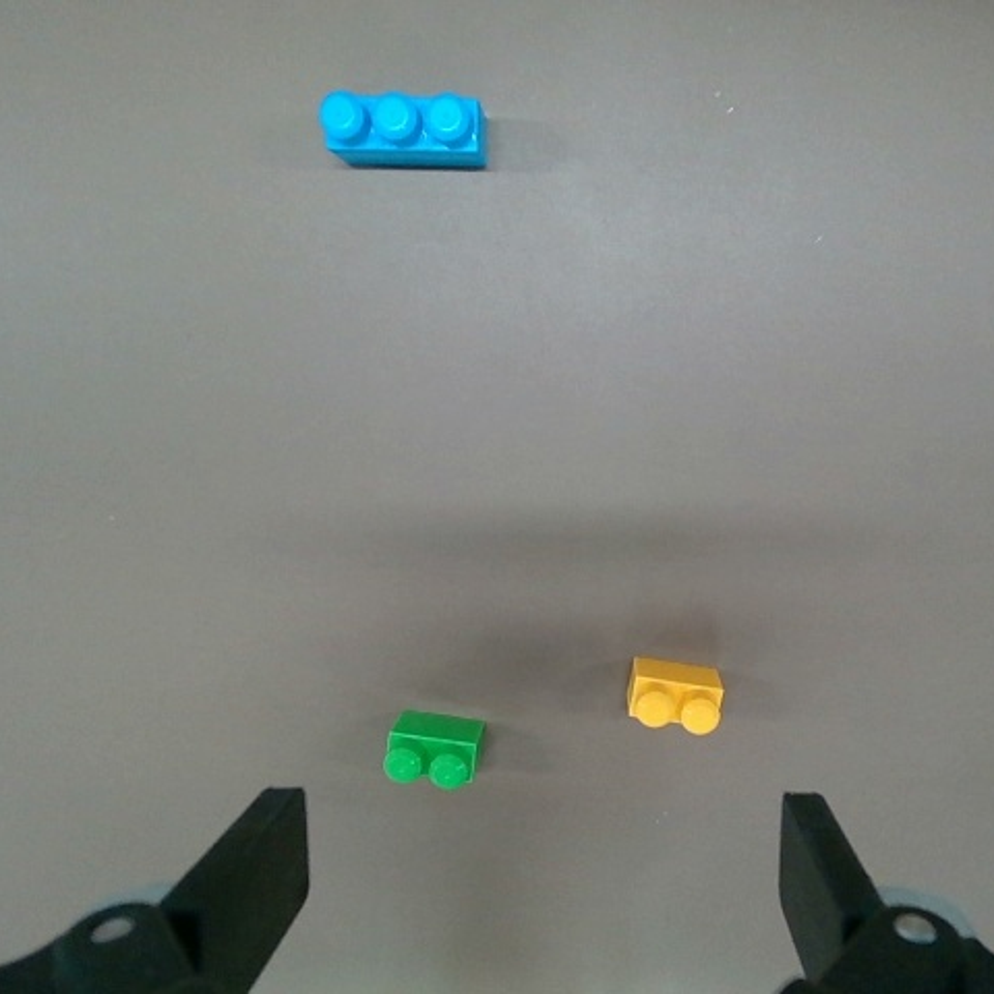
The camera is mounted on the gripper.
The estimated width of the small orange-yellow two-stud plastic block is 4.4 centimeters.
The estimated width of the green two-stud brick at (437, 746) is 6.6 centimeters.
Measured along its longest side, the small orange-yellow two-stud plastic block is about 6.5 centimeters.
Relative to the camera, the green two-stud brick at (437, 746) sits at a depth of 56.1 centimeters.
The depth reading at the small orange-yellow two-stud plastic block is 55.5 centimeters.
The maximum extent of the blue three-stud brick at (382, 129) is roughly 9.7 centimeters.
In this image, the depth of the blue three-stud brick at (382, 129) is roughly 48.0 centimeters.
